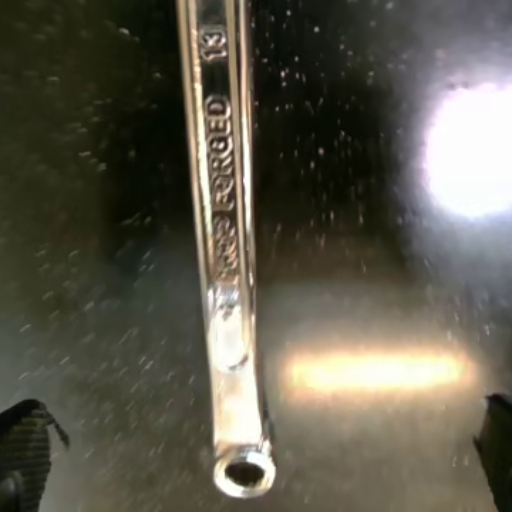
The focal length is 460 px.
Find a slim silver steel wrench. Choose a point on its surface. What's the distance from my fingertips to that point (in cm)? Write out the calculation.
Where the fingertips would meet: at (254, 428), depth ≈ 9.6 cm
Slim silver steel wrench: at (225, 256), depth ≈ 10.5 cm
Ahead = object depth - fingertip depth = 10.5 - 9.6 = 0.9 cm
Right of the fingertips ≈ -0.7 cm
Down from the fingertips ≈ -3.6 cm
Total distance = √(ahead² + right² + down²) = √(0.9² + (-0.7)² + (-3.6)²) = 3.8 cm
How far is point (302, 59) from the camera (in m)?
0.087
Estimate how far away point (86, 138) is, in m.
0.095
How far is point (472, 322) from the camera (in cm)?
11.5
